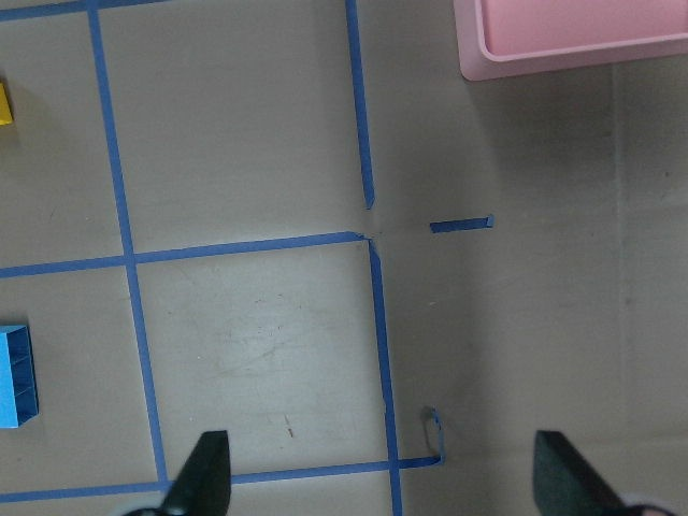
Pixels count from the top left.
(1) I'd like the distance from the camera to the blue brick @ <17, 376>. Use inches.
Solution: 19.0
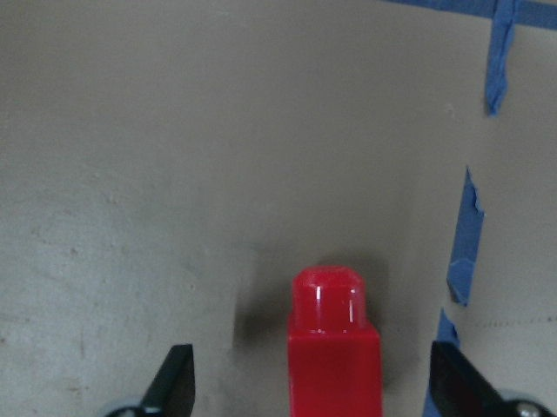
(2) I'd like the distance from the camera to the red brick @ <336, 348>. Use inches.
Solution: 5.3
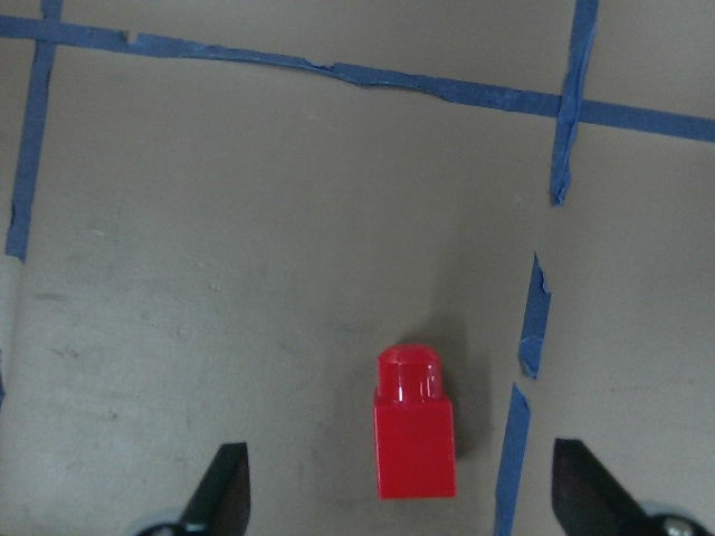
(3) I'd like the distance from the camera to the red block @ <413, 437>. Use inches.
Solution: 8.0
